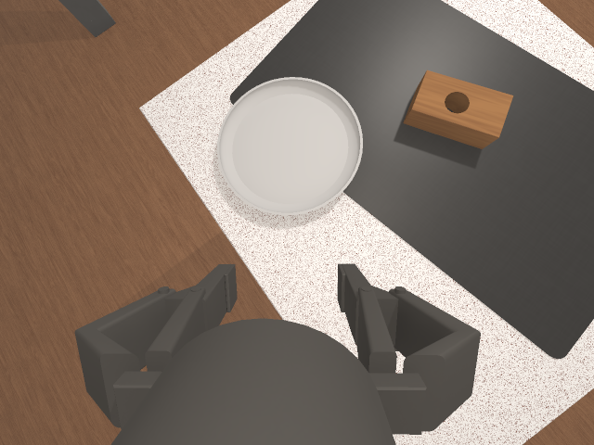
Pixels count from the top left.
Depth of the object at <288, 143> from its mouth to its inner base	0.013m
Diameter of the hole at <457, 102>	0.034m
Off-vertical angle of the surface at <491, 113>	90°
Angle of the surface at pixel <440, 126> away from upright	0°
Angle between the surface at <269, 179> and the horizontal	0°
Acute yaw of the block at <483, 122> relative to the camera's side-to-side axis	23°
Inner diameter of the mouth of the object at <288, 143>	0.221m
